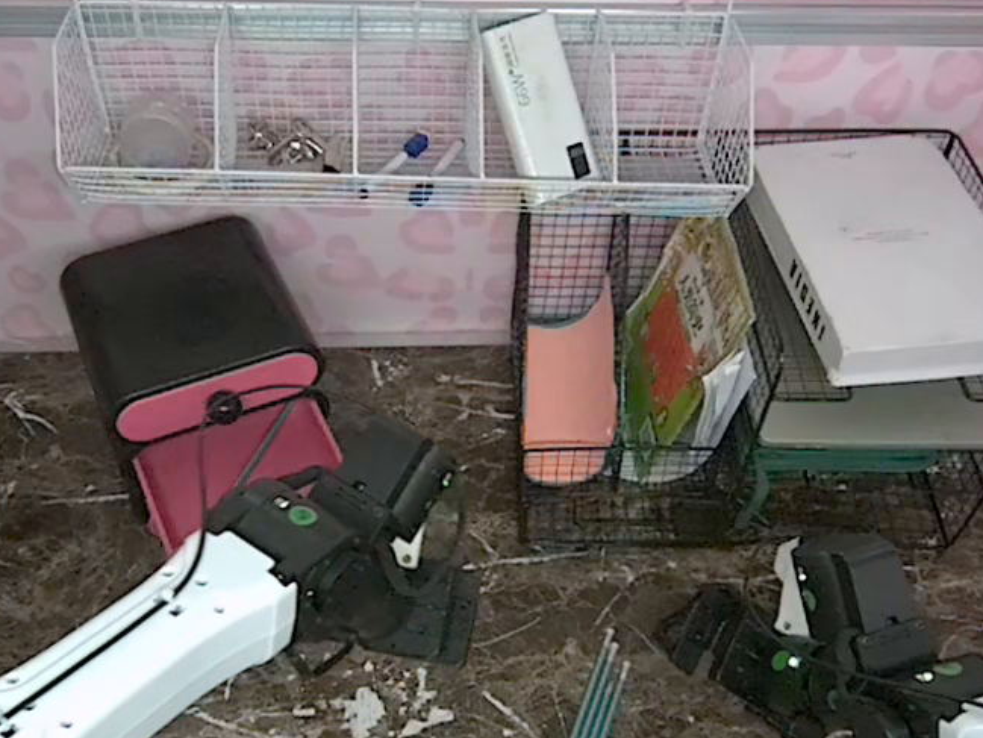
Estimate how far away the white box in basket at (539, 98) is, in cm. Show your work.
Actual span: about 13.6 cm
Endpoints: (513, 17), (565, 179)
Span in pixels = sqrt((565 - 513)^2 + (179 - 17)^2) = 170 px
Focal length: about 1130 px
Distance = focal length * actual span / span in pixels = 1130 * 13.6 / 170 = 90.4 cm
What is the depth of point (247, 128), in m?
1.020
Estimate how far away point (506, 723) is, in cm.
95.4
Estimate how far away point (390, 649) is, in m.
0.755
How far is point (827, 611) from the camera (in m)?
0.719
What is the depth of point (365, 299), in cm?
123.8
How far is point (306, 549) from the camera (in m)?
0.587
